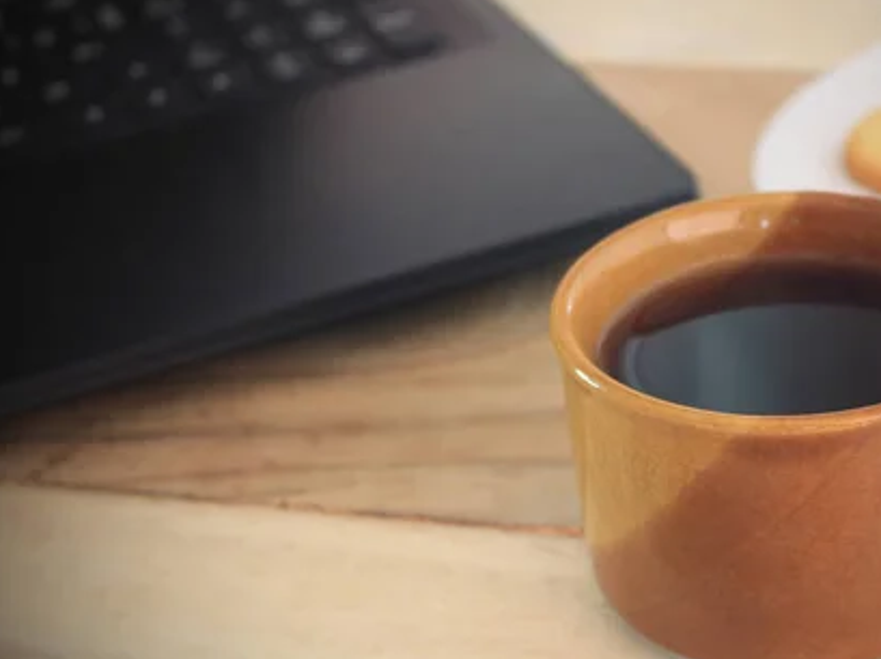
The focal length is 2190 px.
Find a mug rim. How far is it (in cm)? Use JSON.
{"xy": [782, 421], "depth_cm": 38.7}
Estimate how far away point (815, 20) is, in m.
0.68
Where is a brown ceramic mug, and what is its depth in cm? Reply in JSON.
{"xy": [819, 479], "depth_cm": 39.3}
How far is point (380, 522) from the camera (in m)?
0.47
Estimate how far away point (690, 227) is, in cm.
45.6
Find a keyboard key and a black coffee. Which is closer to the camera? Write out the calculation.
Keyboard key: at (399, 29), depth ≈ 60.3 cm
Black coffee: at (787, 341), depth ≈ 45.2 cm
Depths: 45.2 < 60.3
Closer: black coffee
